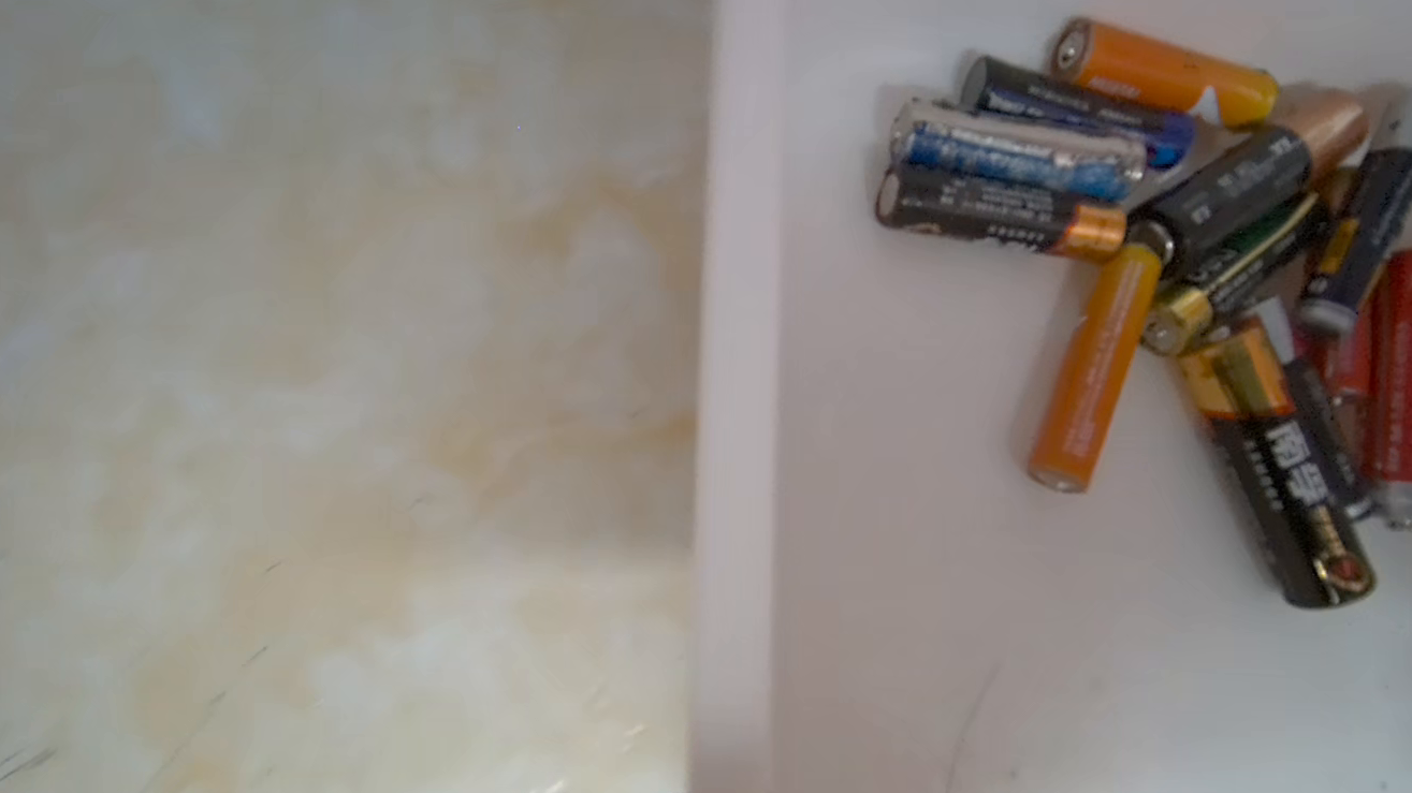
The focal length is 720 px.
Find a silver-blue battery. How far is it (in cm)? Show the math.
Location: (1019, 151)
Edges: (894, 128), (1144, 174)
Size in pixels = sqrt((1144 - 894)^2 + (174 - 128)^2) = 254 px
Physical size ≈ 4.7 cm
Distance = focal length * physical size / size in pixels = 720 * 4.7 / 254 = 13.3 cm
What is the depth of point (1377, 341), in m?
0.14
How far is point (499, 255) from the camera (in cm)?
18.3
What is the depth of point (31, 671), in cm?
17.6
